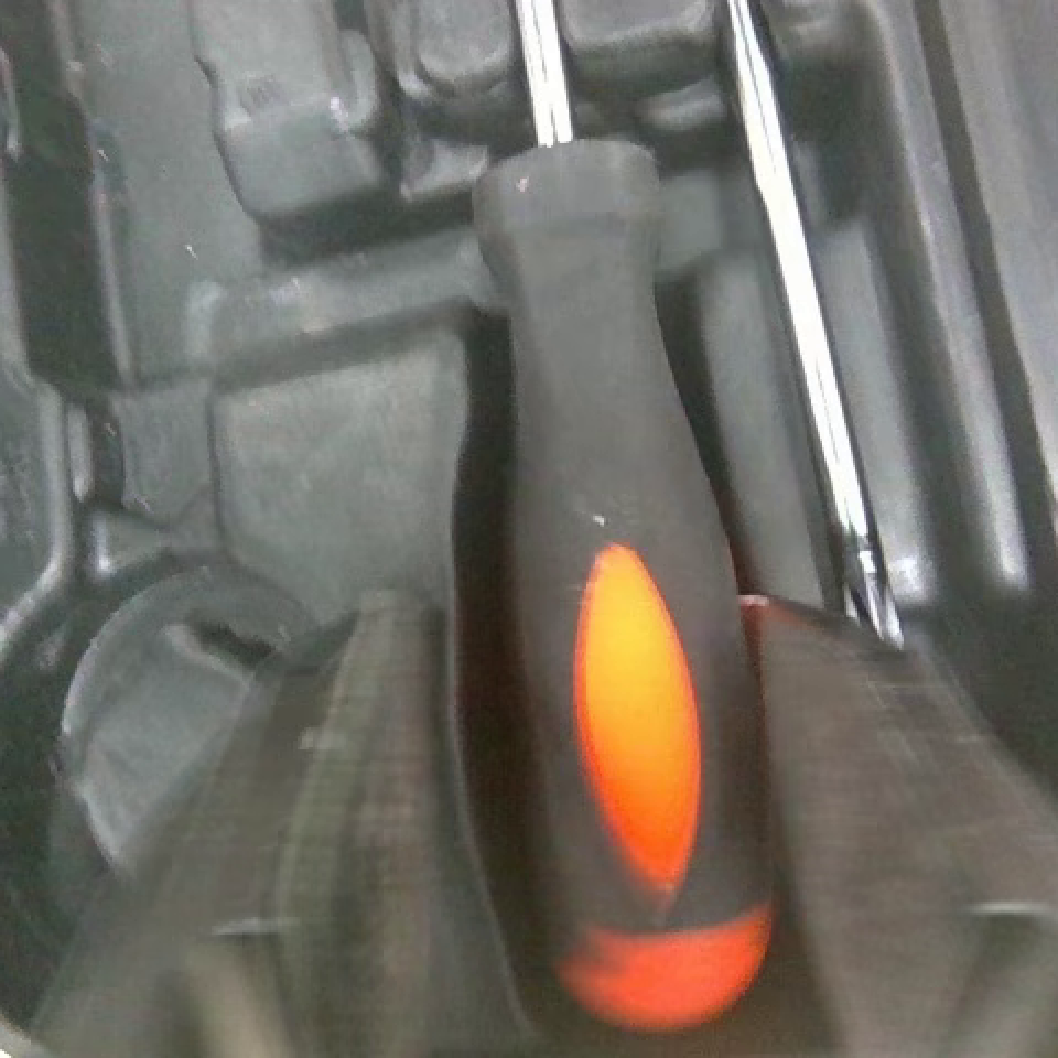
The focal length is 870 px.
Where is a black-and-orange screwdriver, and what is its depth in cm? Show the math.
Pixel: (640, 682)
Opposite edges: (513, 522), (714, 502)
Apparent span = √((714 - 513)² + (522 - 502)²) = 202 px
Real span ≈ 1.9 cm
Distance from the camera = focal length × real span / apparent span = 870 × 1.9 / 202 = 8.2 cm
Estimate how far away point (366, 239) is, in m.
0.124
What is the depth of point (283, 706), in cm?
7.4
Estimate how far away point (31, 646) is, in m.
0.118
